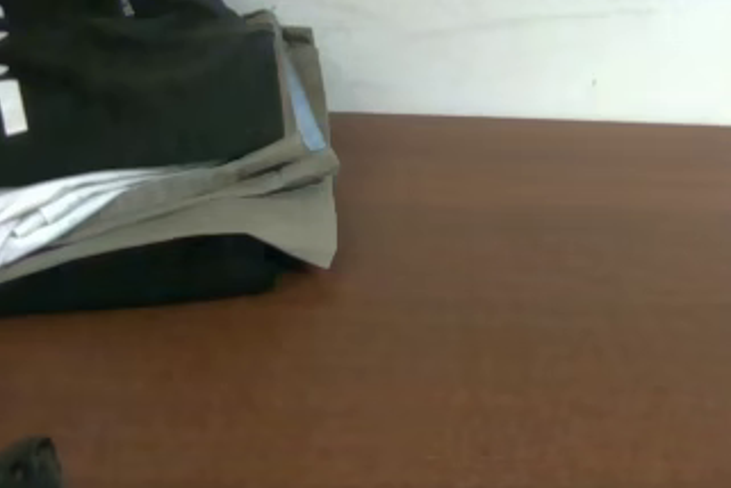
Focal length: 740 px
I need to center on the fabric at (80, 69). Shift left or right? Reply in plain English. Aligning the TCP with the fabric at (80, 69) requires a shift to the left.
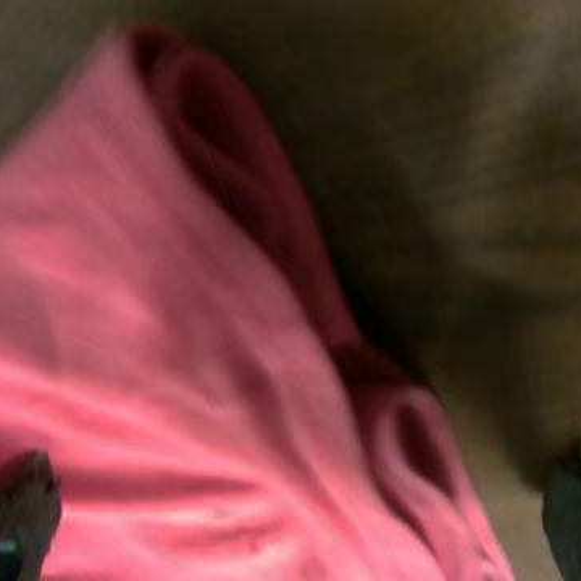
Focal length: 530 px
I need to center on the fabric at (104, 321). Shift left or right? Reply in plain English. Aligning the TCP with the fabric at (104, 321) requires a shift to the left.
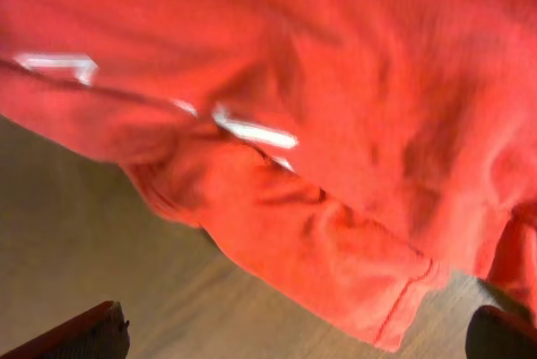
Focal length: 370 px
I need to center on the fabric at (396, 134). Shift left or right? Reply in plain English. Aligning the TCP with the fabric at (396, 134) requires a shift to the right.
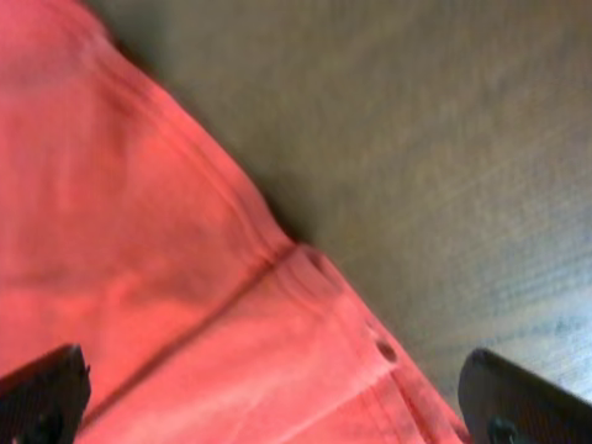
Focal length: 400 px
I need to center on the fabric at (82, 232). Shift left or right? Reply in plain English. Aligning the TCP with the fabric at (82, 232) requires a shift to the left.
